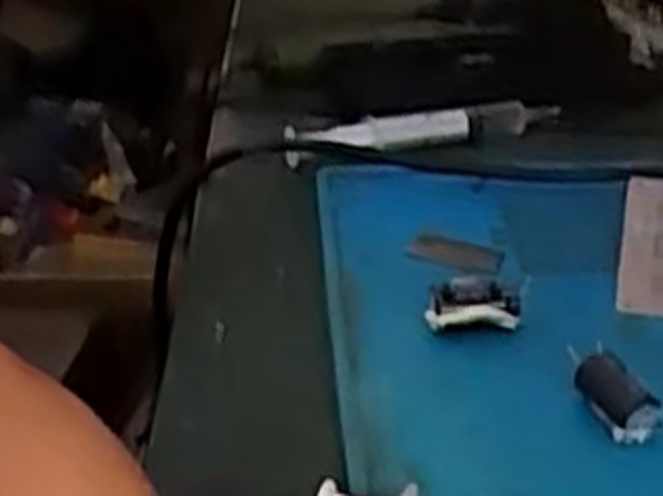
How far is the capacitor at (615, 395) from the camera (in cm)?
46.1
